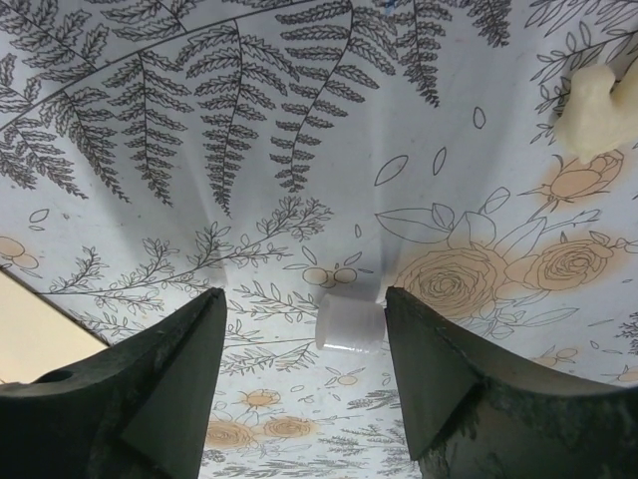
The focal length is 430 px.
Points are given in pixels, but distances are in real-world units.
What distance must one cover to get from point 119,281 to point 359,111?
0.348 feet

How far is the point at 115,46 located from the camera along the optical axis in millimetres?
98

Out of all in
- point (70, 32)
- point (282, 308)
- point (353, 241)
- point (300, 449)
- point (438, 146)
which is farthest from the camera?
point (300, 449)

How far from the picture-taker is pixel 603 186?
0.127 meters

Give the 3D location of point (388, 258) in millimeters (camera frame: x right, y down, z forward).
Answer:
(23, 7, 148)

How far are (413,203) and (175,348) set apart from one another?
0.258 feet

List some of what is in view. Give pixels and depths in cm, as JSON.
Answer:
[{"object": "white cap", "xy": [349, 321], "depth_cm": 15.5}]

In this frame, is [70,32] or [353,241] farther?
[353,241]

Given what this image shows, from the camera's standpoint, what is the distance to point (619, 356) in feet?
0.633

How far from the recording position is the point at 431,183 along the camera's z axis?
0.126 m

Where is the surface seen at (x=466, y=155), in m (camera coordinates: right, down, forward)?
(0.040, -0.023, 0.119)

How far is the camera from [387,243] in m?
0.143

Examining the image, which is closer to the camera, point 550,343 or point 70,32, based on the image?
point 70,32

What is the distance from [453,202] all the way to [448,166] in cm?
1.3

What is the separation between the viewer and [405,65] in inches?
4.01

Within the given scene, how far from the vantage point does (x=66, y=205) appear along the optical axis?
13.0cm

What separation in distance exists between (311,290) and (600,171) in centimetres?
9.8

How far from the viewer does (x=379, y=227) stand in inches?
5.40
